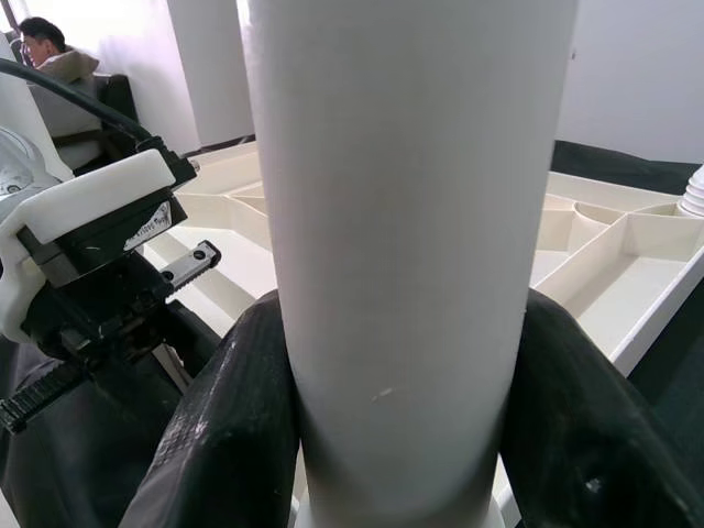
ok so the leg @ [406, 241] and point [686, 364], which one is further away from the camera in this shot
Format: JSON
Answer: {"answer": "point [686, 364]"}
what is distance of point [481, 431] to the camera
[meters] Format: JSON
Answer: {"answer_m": 0.065}
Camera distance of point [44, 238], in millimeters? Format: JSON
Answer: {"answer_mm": 135}
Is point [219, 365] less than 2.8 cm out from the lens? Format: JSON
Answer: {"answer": false}
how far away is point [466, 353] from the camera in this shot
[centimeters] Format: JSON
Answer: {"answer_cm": 5.9}
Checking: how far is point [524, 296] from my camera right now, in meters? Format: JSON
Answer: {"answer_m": 0.062}
